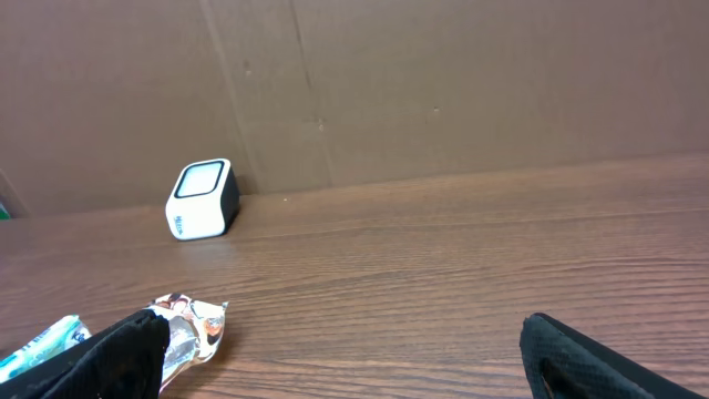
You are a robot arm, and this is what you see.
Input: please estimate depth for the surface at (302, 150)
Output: about 25.1 inches
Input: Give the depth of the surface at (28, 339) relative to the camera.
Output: about 16.2 inches
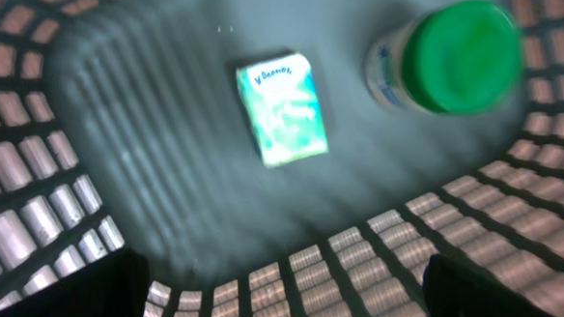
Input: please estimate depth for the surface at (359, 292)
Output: about 7.9 inches
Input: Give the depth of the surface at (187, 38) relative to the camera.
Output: about 9.4 inches
